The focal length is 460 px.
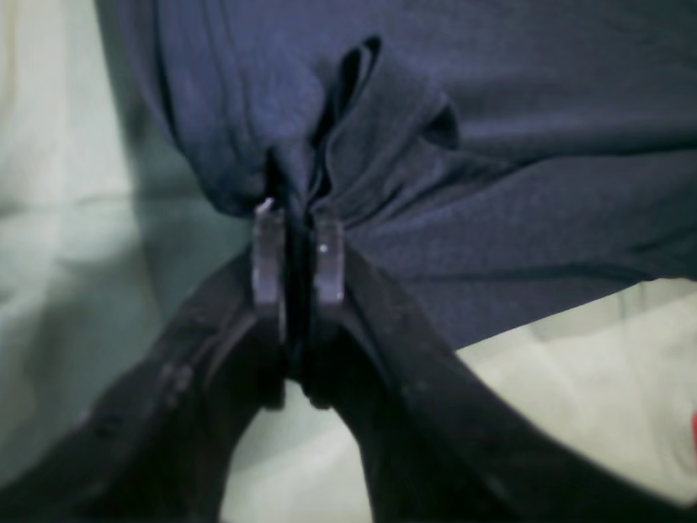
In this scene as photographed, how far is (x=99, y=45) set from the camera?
0.153 meters

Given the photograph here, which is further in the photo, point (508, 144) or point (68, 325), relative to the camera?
point (508, 144)

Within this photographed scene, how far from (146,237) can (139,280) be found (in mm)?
15

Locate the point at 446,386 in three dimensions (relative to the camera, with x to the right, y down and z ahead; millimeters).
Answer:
(14, 18, 67)

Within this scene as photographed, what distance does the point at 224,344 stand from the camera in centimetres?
7.6

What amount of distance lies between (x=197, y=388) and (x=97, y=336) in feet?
0.325

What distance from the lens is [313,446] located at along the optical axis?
178mm

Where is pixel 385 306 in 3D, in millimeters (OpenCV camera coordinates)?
(6, 8, 84)

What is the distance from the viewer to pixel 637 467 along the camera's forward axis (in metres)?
0.268

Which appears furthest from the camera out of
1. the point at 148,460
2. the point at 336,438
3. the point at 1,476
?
the point at 336,438

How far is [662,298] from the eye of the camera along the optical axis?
0.937 ft

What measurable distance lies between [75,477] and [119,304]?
111 millimetres

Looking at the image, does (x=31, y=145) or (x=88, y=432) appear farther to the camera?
(x=31, y=145)

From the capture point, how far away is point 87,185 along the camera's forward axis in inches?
5.84

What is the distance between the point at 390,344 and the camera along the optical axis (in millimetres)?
75

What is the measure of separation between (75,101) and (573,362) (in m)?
0.258

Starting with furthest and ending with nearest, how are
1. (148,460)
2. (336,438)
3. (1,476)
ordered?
(336,438) > (1,476) > (148,460)

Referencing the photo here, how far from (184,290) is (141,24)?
0.292ft

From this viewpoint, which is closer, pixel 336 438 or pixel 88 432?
pixel 88 432

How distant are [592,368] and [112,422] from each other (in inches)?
10.24

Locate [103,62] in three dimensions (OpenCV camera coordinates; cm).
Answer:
(-8.5, -6.9, 15.3)

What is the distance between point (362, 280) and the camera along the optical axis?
0.090 m

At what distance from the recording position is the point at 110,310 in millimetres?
149
